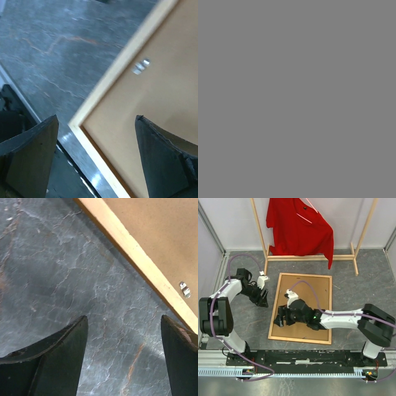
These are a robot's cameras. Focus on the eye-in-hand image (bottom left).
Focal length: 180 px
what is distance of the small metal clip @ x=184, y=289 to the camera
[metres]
It's 0.20 m away.
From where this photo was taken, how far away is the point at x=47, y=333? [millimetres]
About 190 mm from the camera.
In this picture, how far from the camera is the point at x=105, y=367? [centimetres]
Maybe 22 cm.
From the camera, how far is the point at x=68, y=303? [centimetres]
That's 18 cm.
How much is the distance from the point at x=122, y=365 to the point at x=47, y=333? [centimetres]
Straight line: 10 cm.
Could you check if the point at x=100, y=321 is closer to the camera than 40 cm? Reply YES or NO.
YES
